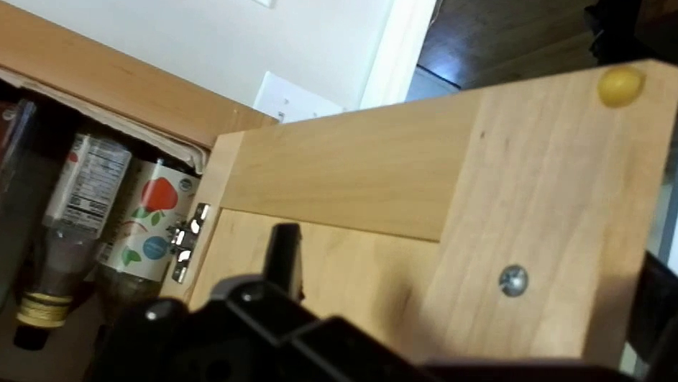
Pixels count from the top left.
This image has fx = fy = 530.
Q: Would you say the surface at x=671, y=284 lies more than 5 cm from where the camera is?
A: Yep.
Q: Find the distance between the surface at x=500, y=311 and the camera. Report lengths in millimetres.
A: 136 mm or so.
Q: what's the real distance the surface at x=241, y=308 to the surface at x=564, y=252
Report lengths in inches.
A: Around 3.1 in, point to point.
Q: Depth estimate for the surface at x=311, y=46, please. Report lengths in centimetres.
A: About 78.9 cm.
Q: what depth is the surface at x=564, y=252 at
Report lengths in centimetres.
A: About 12.8 cm from the camera.
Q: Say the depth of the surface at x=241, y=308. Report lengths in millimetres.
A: Around 110 mm.
